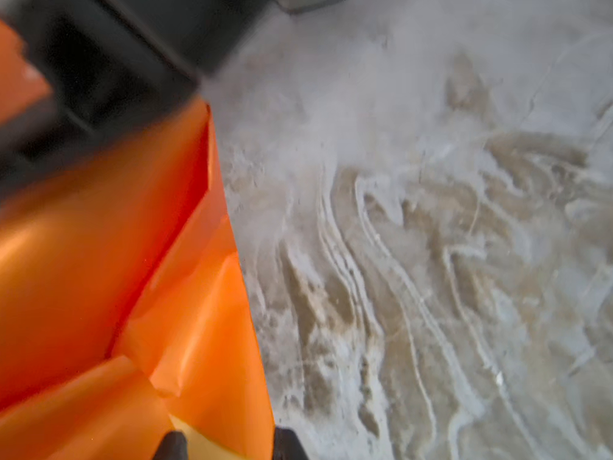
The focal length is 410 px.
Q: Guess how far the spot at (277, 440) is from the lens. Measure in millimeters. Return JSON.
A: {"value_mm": 90}
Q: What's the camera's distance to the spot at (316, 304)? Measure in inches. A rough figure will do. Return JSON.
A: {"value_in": 7}
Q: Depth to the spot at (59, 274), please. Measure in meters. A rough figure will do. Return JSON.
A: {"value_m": 0.09}
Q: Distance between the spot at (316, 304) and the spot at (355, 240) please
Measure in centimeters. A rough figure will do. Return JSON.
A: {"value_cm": 4}
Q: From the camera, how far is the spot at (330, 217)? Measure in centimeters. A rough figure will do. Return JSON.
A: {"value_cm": 19}
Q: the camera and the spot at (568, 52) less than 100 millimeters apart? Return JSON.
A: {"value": false}
